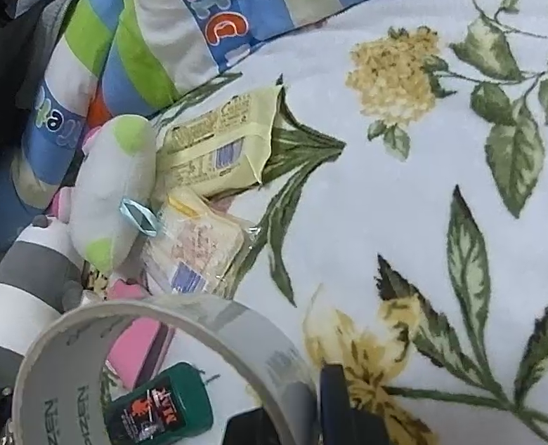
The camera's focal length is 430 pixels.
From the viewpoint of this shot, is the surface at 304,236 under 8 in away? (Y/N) N
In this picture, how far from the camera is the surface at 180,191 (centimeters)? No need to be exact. approx. 36 cm
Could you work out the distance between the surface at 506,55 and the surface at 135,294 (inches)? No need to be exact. approx. 14 in
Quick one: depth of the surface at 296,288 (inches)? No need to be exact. approx. 11 in
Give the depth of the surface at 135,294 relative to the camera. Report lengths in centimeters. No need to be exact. approx. 37 cm
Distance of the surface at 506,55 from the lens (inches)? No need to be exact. approx. 10 in
